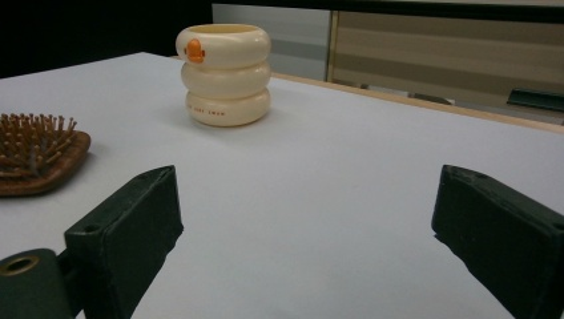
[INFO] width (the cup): 3.8 inches
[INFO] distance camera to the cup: 11.1 inches
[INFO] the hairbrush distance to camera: 9.2 inches
